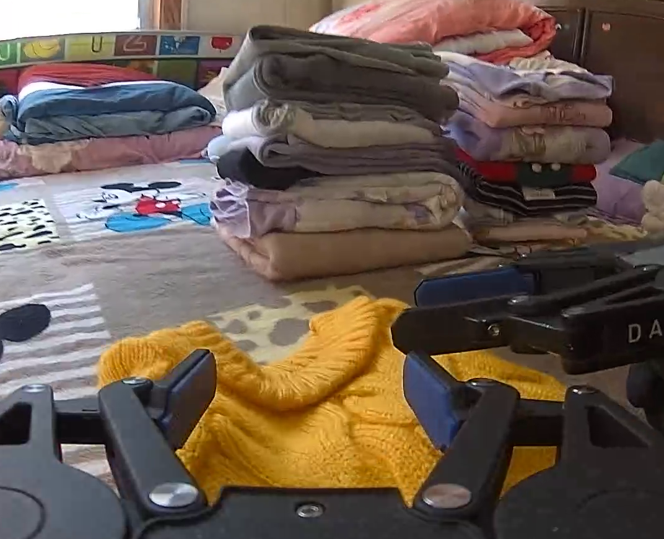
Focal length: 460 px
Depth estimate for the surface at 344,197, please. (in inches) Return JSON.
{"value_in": 17.8}
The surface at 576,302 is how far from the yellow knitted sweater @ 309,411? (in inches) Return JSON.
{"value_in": 4.5}
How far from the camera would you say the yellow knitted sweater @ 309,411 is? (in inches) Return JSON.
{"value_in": 7.4}
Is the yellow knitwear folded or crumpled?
Crumpled
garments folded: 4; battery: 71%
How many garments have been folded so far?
4 garments have been folded so far.
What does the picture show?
Black gripper jaws with blue pads are over a yellow knitted garment on a bed, with stacks of folded fabric behind it.
